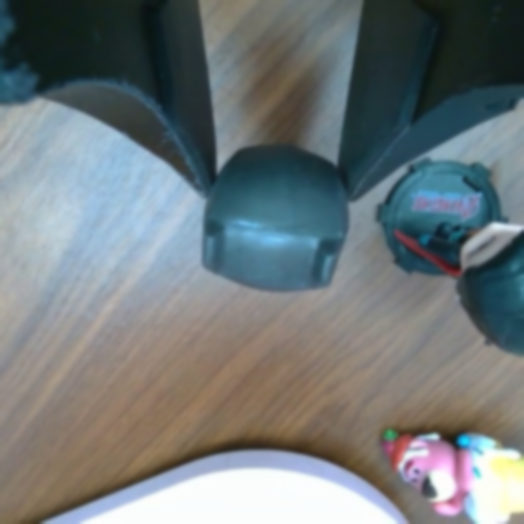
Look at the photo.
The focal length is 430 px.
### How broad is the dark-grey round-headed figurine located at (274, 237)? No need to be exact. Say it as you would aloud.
four centimetres

